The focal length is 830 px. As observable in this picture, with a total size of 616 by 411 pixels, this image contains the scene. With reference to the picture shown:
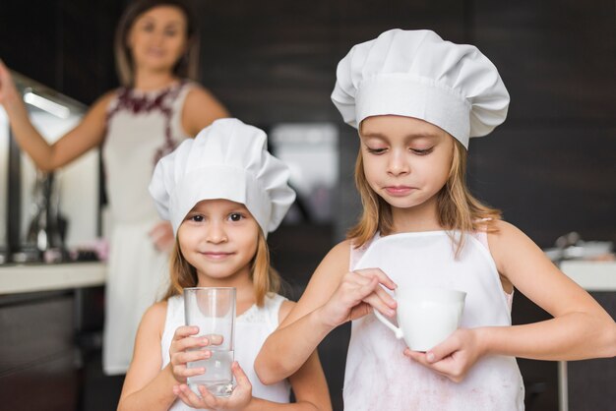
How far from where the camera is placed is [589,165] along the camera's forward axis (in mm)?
4035

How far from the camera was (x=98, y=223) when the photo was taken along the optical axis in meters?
3.99

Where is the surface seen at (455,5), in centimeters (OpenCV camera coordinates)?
(74, -100, 415)

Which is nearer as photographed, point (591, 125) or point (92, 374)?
point (92, 374)

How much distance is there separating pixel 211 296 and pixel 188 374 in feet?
0.41

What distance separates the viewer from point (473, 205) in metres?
1.38

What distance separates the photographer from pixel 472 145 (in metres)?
4.09

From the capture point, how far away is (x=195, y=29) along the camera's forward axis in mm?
2502

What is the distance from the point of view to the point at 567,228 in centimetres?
404

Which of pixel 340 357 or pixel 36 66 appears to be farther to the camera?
pixel 340 357

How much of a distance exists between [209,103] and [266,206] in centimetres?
79

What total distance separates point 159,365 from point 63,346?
45.1 inches

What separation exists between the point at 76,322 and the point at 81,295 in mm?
85

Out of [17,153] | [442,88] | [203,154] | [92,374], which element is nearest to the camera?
[442,88]

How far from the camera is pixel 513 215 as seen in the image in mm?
4043

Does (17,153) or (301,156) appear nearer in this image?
(17,153)

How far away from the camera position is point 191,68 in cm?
252

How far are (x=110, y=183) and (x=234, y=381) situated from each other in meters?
1.31

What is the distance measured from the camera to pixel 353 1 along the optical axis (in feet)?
13.8

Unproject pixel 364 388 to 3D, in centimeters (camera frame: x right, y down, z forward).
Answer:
(9, 30, 137)

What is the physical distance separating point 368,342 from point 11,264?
4.59 feet

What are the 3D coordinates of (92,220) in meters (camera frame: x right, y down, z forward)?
(-1.03, 0.07, 3.96)

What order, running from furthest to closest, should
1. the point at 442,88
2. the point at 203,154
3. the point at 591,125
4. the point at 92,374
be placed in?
the point at 591,125 → the point at 92,374 → the point at 203,154 → the point at 442,88
